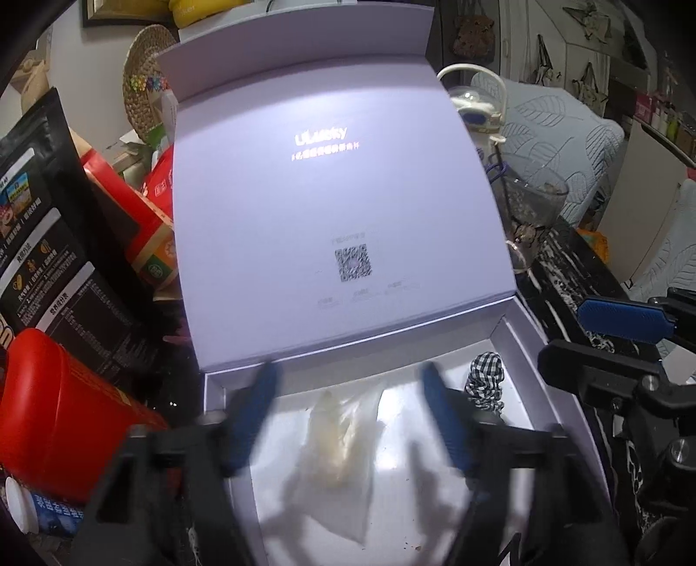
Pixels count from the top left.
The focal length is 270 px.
Question: What's the depth of the surface at (509, 398) in this frame?
Answer: About 16.8 cm.

Question: Is it the case that the surface at (392, 422) lies farther from the camera than the surface at (185, 235)?
Answer: Yes.

Question: For the log: distance between the surface at (509, 398) and the surface at (322, 486)?
Answer: About 15.2 cm.

